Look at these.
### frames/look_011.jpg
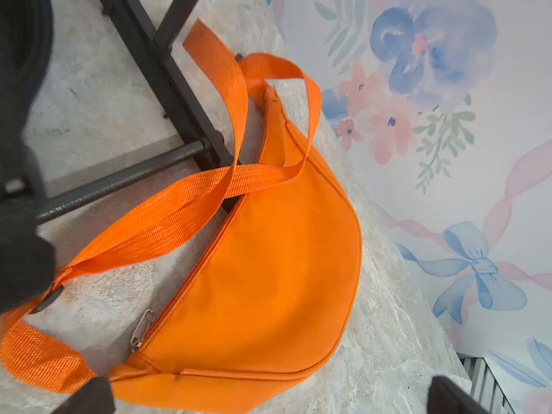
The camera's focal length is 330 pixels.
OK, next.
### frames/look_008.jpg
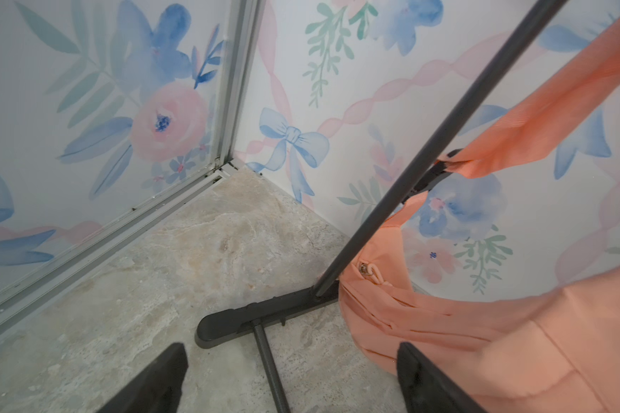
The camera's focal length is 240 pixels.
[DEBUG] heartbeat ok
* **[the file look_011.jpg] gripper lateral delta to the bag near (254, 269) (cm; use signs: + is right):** -1.4
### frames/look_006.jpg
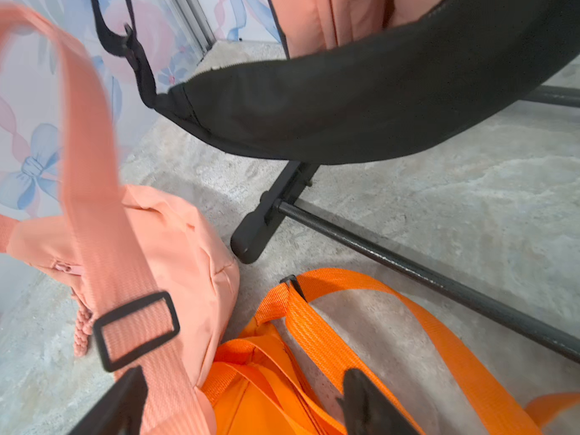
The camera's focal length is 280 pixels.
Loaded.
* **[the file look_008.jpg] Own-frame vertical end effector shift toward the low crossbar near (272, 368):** down
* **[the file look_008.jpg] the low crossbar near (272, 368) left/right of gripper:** left
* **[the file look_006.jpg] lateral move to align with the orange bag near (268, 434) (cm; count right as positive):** 1.4
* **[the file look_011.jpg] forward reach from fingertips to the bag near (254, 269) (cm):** 17.0
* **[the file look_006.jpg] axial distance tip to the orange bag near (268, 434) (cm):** 6.1
